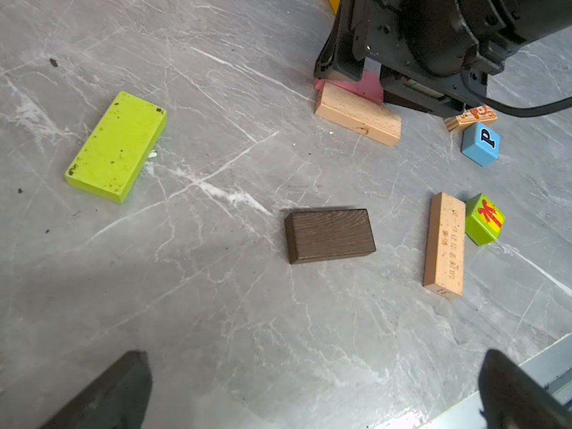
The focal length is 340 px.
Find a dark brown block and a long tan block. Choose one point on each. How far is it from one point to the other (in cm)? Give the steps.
Dark brown block: at (332, 234), depth ≈ 23.2 cm
Long tan block: at (359, 115), depth ≈ 28.6 cm
Gap in the image plane ≈ 8.8 cm
Depth gap = 28.6 - 23.2 = 5.4 cm
Total distance = √(gap in the image plane² + depth gap²) = √(8.8² + 5.4²) = 10.3 cm
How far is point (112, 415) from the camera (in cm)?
7.6
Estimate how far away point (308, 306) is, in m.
0.221
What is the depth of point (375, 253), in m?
0.257
